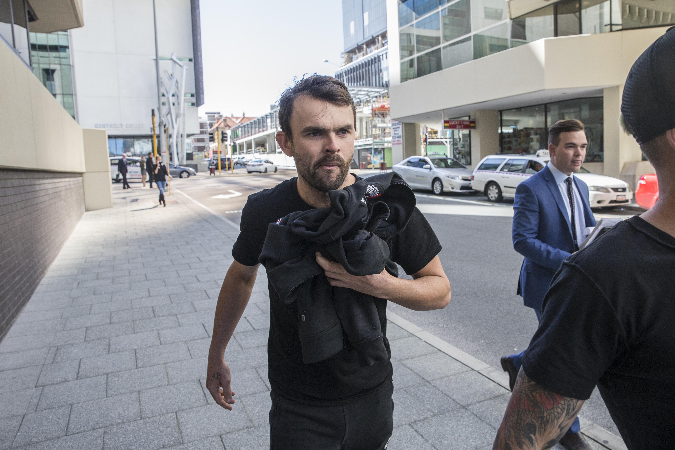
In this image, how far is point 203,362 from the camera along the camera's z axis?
4.23 metres

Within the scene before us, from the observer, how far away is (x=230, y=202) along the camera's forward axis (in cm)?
2052

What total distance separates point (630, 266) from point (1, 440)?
11.7ft

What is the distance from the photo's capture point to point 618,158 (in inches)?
720

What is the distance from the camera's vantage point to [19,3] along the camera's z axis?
941cm

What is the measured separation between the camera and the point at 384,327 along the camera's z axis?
1952 millimetres

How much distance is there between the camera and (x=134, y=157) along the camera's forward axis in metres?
48.4

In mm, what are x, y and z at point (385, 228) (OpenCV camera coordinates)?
(157, 13, 1650)

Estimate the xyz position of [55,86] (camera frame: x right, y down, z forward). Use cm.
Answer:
(-1358, -667, 2441)

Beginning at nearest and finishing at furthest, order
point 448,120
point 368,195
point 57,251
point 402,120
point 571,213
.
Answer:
point 368,195 < point 571,213 < point 57,251 < point 448,120 < point 402,120

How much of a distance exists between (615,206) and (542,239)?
12391 mm

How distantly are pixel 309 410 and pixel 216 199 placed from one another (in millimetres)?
21025

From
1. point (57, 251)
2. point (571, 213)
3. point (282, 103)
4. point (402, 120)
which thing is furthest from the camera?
point (402, 120)

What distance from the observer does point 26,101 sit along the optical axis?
7043mm

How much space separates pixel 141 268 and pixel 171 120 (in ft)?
144

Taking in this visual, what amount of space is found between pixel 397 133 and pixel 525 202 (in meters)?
28.3

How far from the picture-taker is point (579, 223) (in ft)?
10.7

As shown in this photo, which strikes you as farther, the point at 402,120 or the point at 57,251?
the point at 402,120

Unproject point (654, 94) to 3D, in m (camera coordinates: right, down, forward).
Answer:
(0.65, -0.27, 1.03)

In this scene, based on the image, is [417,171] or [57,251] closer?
[57,251]

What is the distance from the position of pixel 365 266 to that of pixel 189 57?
59583mm

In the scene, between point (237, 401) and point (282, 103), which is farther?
point (237, 401)

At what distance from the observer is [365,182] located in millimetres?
1571
